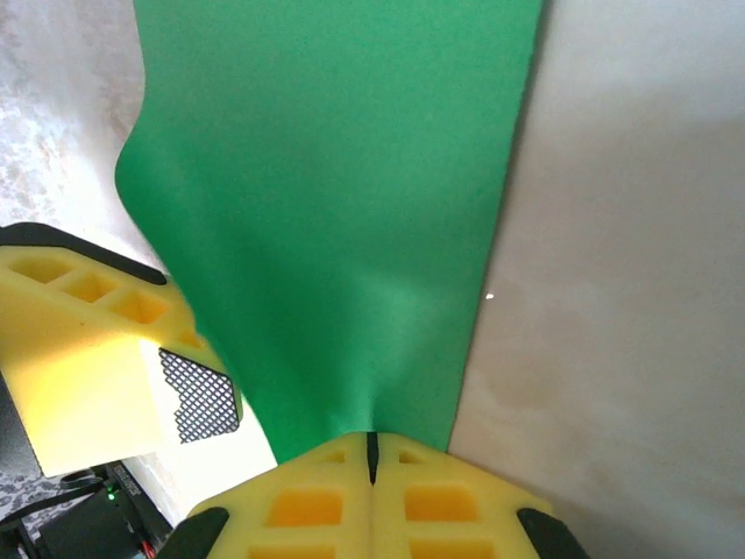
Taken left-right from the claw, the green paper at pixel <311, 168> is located 1.1cm to the left.
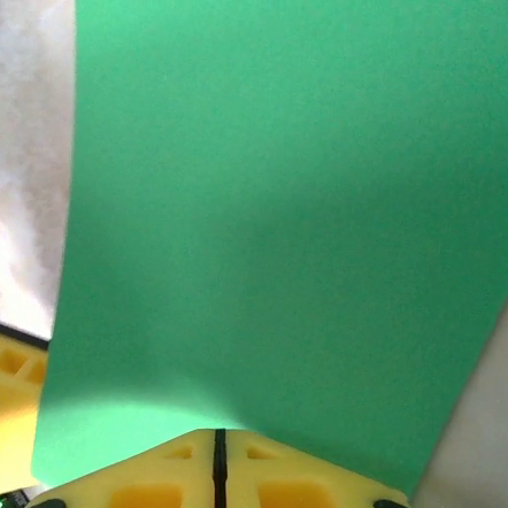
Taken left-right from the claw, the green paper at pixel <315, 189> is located 1.5cm to the right.
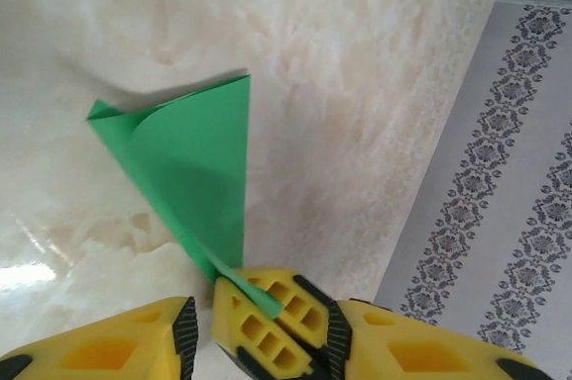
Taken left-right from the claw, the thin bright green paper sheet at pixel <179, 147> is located 3.7cm to the left.
